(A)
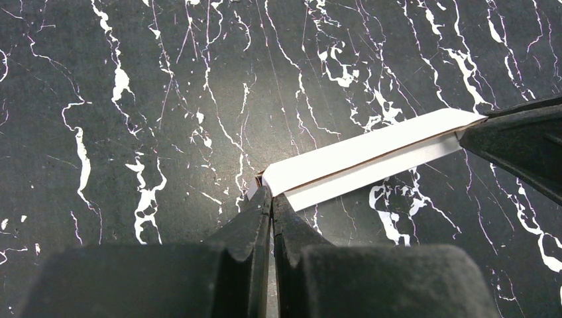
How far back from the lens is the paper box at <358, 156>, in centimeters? 15.2cm
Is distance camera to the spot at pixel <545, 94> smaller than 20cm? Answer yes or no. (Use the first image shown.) no
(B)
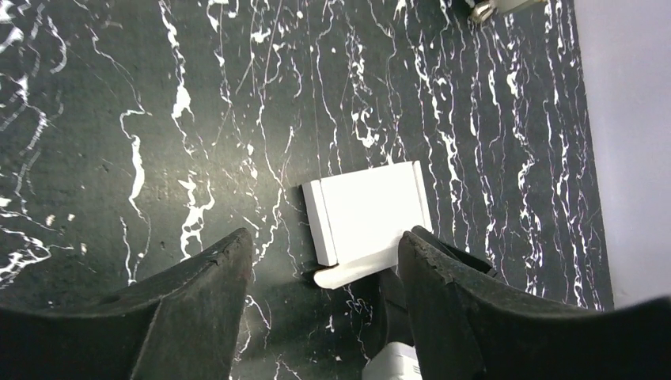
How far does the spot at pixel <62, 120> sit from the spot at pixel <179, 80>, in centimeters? 8.8cm
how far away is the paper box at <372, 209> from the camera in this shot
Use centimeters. 33.6cm
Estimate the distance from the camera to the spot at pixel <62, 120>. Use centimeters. 24.2cm
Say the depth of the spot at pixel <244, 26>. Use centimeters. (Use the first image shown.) 25.4cm
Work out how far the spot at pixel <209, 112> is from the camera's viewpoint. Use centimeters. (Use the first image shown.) 23.5cm
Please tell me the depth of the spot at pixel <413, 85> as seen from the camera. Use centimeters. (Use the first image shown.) 27.0cm
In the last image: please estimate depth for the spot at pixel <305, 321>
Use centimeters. 32.1cm
